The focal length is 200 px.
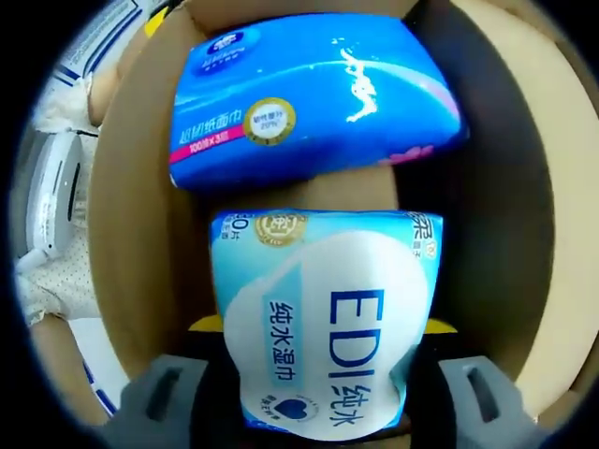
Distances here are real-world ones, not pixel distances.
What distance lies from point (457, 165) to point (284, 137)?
0.085 m

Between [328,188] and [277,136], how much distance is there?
5.8cm

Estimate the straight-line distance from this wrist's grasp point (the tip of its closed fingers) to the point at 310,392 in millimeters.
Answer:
73

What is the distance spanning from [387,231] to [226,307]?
60 mm

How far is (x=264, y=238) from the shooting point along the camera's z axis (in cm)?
6.1

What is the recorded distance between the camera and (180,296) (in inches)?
3.27

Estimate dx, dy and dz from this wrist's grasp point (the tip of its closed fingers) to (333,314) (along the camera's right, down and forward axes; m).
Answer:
(-0.006, -0.028, -0.071)

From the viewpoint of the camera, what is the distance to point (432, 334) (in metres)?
0.069

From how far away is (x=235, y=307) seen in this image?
5.9 centimetres

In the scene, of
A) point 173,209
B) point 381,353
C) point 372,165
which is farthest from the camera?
point 372,165

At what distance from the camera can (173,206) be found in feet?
0.270

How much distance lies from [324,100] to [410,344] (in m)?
0.095

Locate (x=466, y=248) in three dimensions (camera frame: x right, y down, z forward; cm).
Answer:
(7.6, 1.0, 7.8)

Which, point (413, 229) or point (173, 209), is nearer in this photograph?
point (413, 229)

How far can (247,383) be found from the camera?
0.057 m

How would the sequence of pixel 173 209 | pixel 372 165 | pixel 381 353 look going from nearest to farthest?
pixel 381 353 < pixel 173 209 < pixel 372 165

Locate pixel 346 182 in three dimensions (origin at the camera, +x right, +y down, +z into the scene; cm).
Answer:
(1.9, -2.7, 11.5)

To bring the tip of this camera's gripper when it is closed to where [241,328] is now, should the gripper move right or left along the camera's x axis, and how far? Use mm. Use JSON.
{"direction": "left", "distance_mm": 37}

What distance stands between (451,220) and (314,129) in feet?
0.283

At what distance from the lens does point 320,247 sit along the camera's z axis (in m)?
0.059

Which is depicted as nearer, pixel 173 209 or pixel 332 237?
pixel 332 237

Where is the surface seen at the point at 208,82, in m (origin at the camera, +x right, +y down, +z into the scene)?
(-0.046, -0.062, 0.058)

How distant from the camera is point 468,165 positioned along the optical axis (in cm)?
6.9

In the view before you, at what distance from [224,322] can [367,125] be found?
0.088m

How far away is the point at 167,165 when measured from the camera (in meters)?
0.074

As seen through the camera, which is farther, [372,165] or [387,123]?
[372,165]
